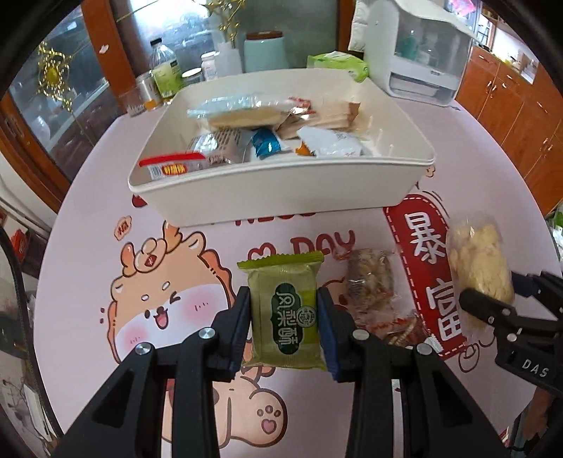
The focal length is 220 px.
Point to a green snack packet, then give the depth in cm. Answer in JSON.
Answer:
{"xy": [286, 310], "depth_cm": 10.7}

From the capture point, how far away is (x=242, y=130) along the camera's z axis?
0.27m

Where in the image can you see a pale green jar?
(264,49)

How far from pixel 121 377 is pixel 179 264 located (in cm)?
18.8

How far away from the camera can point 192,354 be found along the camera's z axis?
6.4 cm

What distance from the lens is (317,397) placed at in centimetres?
15.5

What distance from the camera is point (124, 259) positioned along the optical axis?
0.23 metres

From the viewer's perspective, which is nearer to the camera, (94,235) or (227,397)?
(227,397)

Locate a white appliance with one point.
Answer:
[419,53]

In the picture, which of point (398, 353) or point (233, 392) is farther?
point (233, 392)

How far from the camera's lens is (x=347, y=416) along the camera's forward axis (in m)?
0.14

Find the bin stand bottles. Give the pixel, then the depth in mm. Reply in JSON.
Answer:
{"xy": [164, 70], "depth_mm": 349}

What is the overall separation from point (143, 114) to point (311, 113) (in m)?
0.48

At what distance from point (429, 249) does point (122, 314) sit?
1.227 feet

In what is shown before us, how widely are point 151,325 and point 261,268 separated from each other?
0.17 metres

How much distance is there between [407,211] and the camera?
23.8 cm

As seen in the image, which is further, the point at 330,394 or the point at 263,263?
the point at 330,394

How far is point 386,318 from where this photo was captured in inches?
7.22

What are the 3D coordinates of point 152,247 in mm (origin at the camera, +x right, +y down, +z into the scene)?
(-160, 11, 237)

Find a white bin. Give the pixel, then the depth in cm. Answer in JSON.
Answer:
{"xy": [282, 190], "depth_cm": 19.9}

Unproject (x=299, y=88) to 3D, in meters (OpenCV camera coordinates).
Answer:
(0.034, -0.258, 0.306)

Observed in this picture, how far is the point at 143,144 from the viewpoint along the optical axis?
356 millimetres
